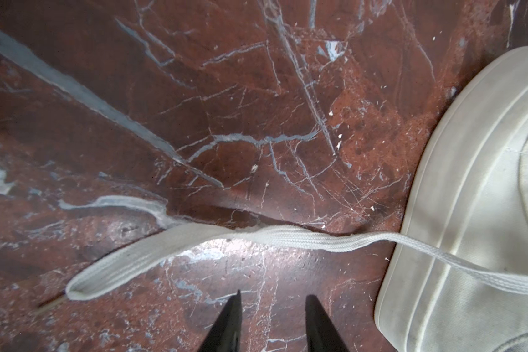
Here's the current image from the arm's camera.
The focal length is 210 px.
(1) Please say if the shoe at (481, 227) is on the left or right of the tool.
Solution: Right.
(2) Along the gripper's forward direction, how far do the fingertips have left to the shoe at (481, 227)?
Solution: Roughly 5.2 centimetres.
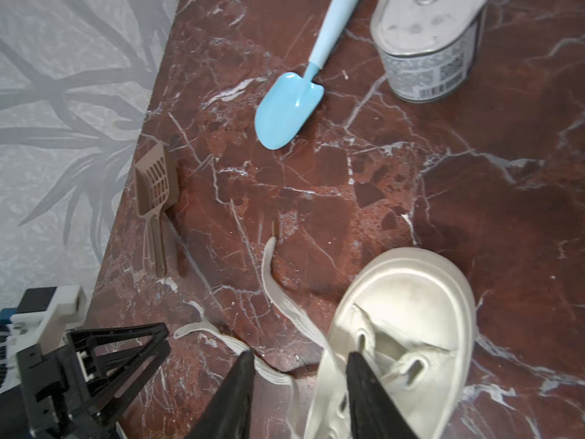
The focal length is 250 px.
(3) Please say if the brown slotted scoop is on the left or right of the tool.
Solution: Left.
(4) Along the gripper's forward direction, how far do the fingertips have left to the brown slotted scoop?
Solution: Roughly 31.3 centimetres.
